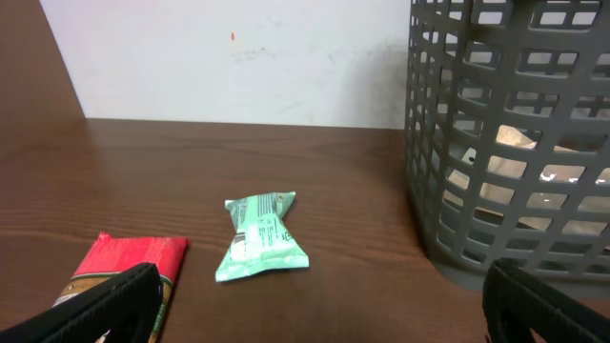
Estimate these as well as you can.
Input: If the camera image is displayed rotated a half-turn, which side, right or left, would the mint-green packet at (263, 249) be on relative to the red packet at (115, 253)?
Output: Left.
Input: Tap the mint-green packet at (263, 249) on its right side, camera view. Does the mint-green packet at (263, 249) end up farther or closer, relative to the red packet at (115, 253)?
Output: Closer.
